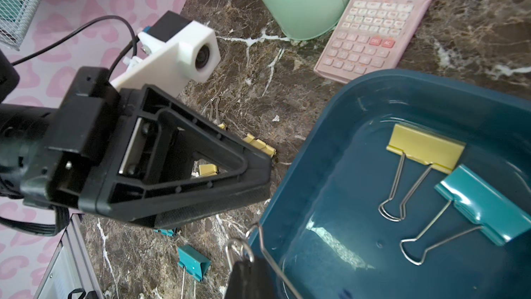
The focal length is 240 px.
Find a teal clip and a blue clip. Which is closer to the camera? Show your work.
Teal clip: pixel (501, 220), depth ~ 16.9 cm
Blue clip: pixel (194, 263), depth ~ 32.1 cm
Compare the depths: 16.9 < 32.1
Answer: teal clip
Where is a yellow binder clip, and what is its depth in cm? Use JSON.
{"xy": [432, 149], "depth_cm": 20.3}
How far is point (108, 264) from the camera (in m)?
0.463
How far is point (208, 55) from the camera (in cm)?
17.9
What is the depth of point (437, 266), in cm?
19.1
